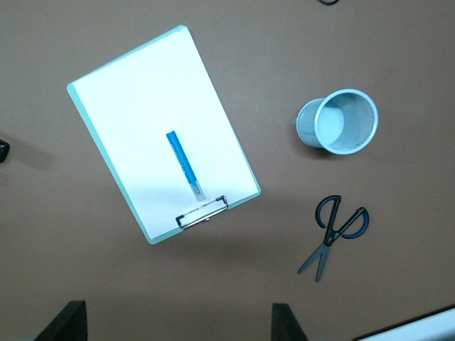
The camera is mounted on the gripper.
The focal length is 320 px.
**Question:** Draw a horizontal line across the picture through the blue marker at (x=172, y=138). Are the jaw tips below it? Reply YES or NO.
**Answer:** YES

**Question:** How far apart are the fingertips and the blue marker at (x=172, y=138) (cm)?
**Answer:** 39.6cm

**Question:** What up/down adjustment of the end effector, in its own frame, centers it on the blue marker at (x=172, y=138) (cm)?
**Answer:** up by 11.4cm

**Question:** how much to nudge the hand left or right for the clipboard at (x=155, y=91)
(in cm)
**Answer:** left by 6.5cm

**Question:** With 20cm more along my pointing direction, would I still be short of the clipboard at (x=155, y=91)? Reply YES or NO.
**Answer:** YES

